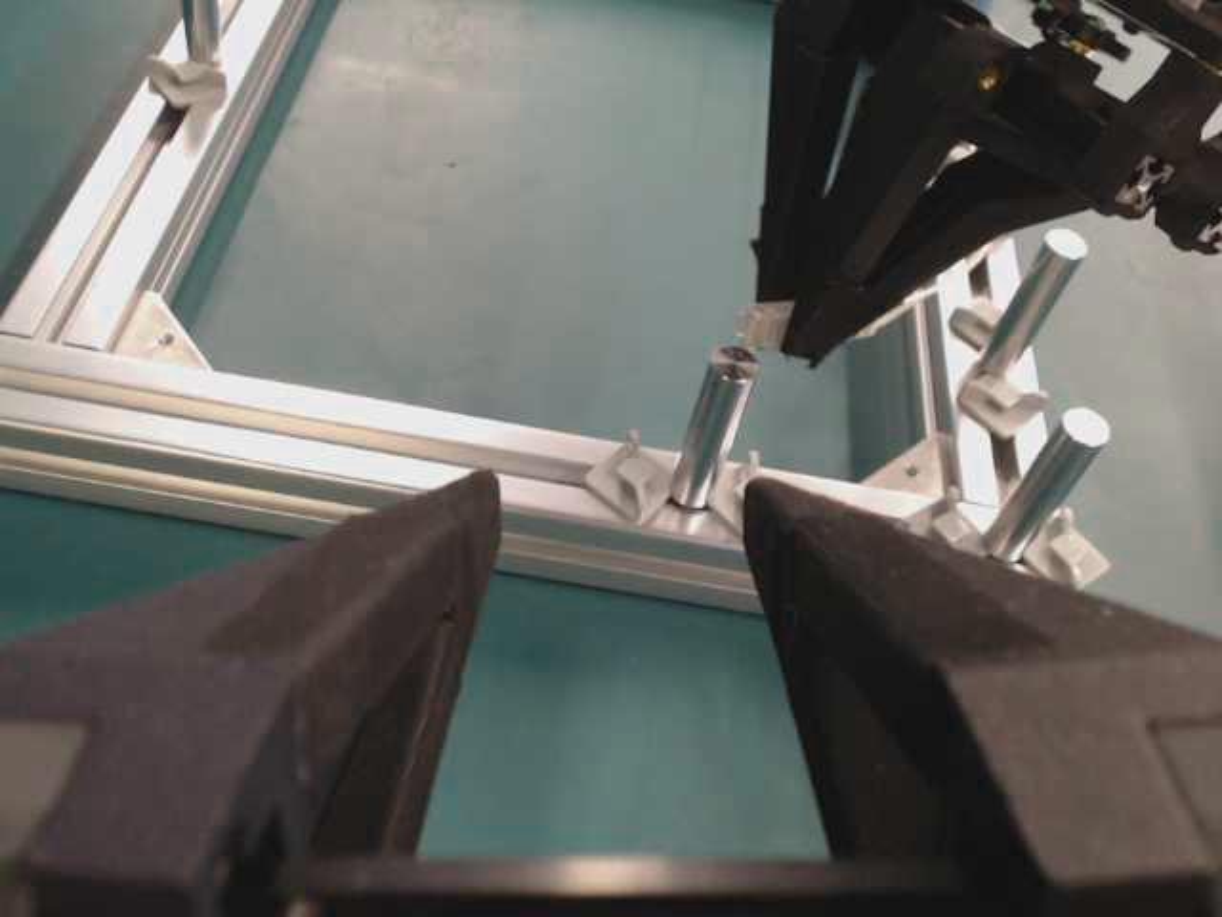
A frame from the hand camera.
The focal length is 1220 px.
will need to grip the short metal post seen at column 732, row 371, how wide is it
I need it in mm.
=> 12
